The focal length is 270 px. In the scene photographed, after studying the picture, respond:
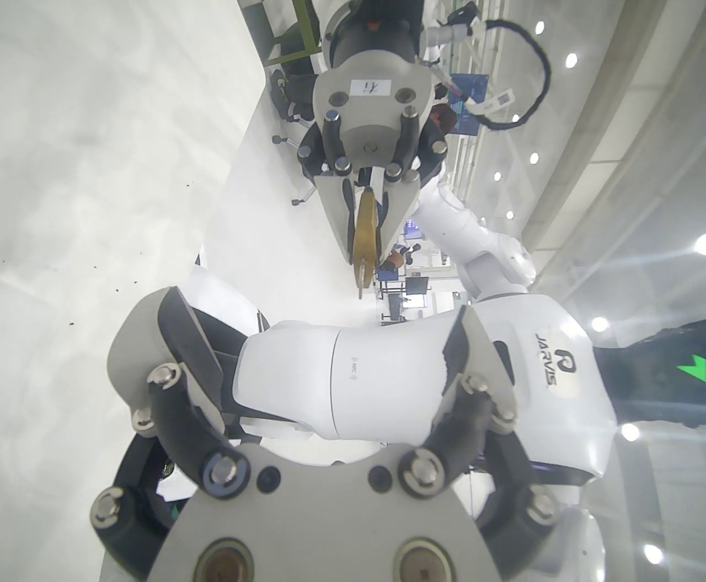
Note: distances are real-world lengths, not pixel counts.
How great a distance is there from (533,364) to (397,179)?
348 millimetres

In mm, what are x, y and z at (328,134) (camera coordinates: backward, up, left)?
(-142, 87, 3)

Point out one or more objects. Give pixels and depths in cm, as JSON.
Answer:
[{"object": "padlock", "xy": [364, 237], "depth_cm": 13.2}]

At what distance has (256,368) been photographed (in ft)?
1.62

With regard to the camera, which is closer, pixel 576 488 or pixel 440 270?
pixel 576 488

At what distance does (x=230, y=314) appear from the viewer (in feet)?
2.67

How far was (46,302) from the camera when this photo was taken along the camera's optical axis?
0.19m

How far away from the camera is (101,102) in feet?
0.74

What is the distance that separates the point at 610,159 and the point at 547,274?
7.720 ft

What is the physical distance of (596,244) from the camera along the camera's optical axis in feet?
12.75

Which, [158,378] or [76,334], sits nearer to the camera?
[158,378]

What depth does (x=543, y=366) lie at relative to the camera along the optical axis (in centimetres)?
34.0

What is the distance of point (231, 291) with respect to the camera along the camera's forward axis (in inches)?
33.17

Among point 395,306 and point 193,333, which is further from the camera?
point 395,306

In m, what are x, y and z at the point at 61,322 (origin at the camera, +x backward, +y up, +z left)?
(-0.197, -0.023, 0.217)

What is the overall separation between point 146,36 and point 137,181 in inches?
6.70

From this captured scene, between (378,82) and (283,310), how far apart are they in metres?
1.98

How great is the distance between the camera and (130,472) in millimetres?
68
